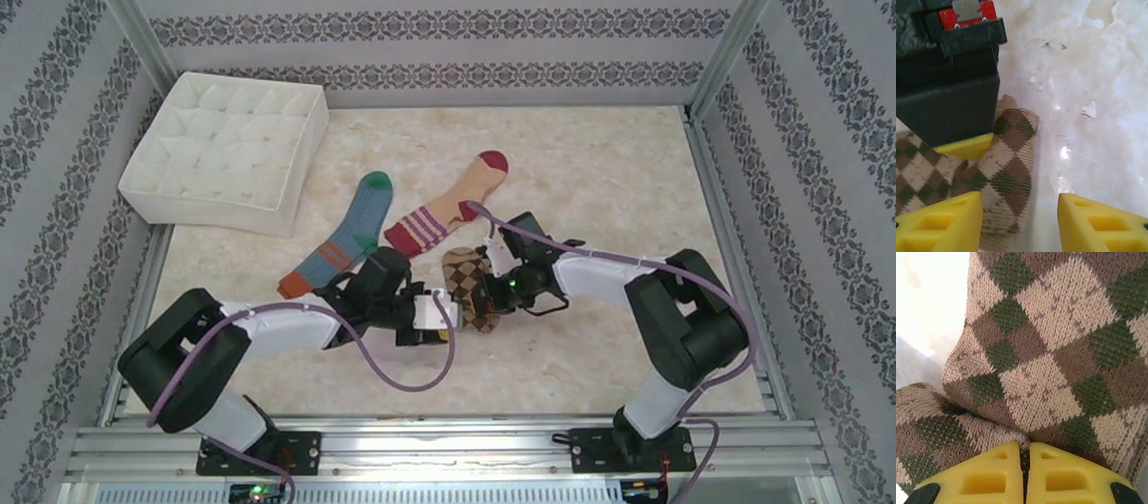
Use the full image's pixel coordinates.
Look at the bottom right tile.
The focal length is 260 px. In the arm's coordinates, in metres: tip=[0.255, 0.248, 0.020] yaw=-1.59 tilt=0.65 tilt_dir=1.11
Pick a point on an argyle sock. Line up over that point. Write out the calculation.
Argyle sock: at (1072, 317)
Where the gripper would land: (1040, 440)
Gap right in the picture ≈ 0.016 m
Gap up in the picture ≈ 0.050 m
Picture right, in the arm's axes = (cos(yaw), sin(yaw)) = (cos(-1.59), sin(-1.59)) = (-0.019, -1.000)
Picture up, in the arm's axes = (-sin(yaw), cos(yaw)) = (1.000, -0.019)
Move = gap right × picture right + gap up × picture up = 0.016 × (-0.019, -1.000) + 0.050 × (1.000, -0.019) = (0.050, -0.017) m
Target = tip + move = (0.255, 0.248) + (0.050, -0.017) = (0.305, 0.231) m
Distance to move = √(0.050² + (-0.017)²) = 0.053 m
Lined up before the move (within 0.02 m)? 0.053 ≥ 0.02, so no
